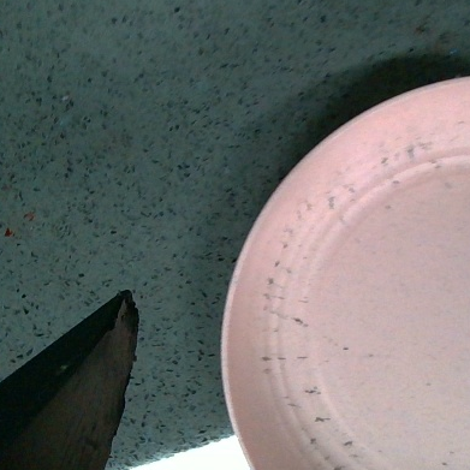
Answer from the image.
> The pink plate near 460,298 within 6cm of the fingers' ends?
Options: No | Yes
No
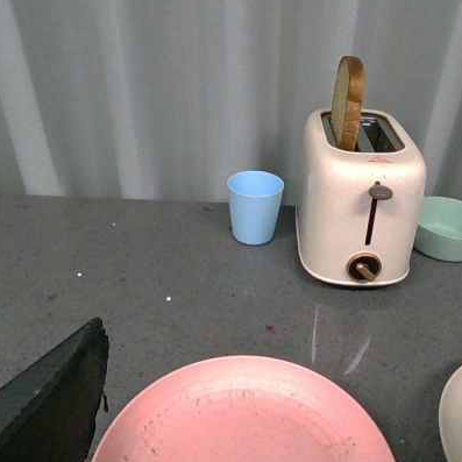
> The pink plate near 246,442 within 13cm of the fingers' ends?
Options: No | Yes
No
